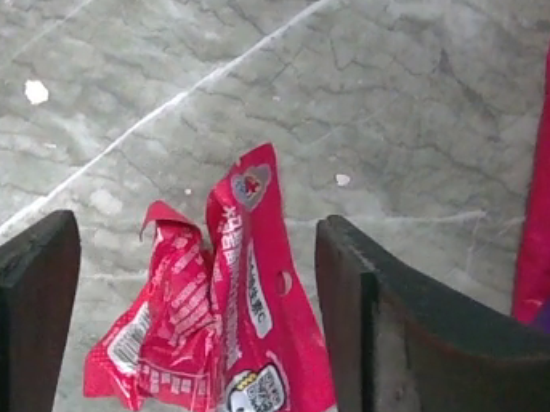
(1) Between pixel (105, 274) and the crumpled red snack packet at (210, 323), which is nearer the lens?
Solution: the crumpled red snack packet at (210, 323)
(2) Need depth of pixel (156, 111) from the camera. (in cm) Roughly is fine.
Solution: 19 cm
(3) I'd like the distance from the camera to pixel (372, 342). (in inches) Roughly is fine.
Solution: 4 in
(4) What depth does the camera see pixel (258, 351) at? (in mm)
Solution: 181 mm
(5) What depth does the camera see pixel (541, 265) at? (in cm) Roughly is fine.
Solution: 20 cm
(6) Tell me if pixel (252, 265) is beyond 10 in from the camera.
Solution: no
